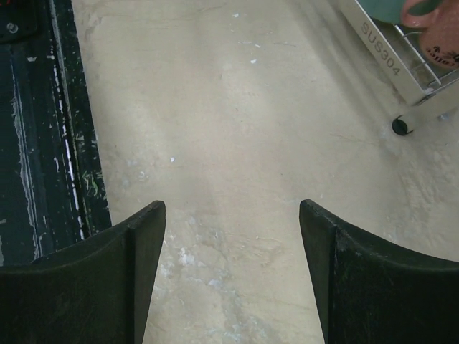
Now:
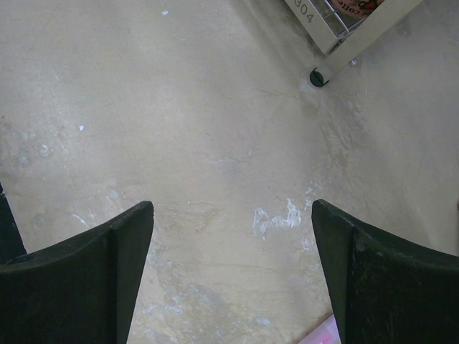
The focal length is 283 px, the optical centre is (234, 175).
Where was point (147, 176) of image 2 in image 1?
[222, 208]
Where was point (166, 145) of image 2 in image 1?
[242, 181]
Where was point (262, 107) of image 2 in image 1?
[339, 152]
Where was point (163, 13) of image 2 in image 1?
[252, 62]
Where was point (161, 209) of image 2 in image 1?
[231, 240]
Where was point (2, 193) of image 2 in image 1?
[106, 207]
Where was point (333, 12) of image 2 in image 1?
[424, 63]
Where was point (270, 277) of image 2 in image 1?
hidden
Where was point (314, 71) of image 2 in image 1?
[397, 119]
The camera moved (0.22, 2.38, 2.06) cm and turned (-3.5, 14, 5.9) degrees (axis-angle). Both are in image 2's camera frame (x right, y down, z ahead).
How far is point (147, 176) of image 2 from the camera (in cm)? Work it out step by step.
Match in image 1: (222, 208)
Lens distortion: small
With the camera's turn undone = (222, 208) rotated by (3.5, -14, -5.9) degrees = (154, 196)
Parallax in y = 196 - 176 = 20 px
Pixels from centre = 196 - 175 = 21 px
Depth = (focal length * move down - pixels from centre * move ahead) / parallax = (283 * 2.38 - 21 * 2.06) / 20 = (673.54 - 43.26) / 20 = 630.28 / 20 = 31.5 cm
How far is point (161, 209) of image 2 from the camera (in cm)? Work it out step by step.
Match in image 1: (231, 240)
Lens distortion: small
With the camera's turn undone = (231, 240) rotated by (3.5, -14, -5.9) degrees = (167, 227)
Parallax in y = 227 - 209 = 18 px
Pixels from centre = 227 - 175 = 52 px
Depth = (focal length * move down - pixels from centre * move ahead) / parallax = (283 * 2.38 - 52 * 2.06) / 18 = (673.54 - 107.12) / 18 = 566.42 / 18 = 31.5 cm
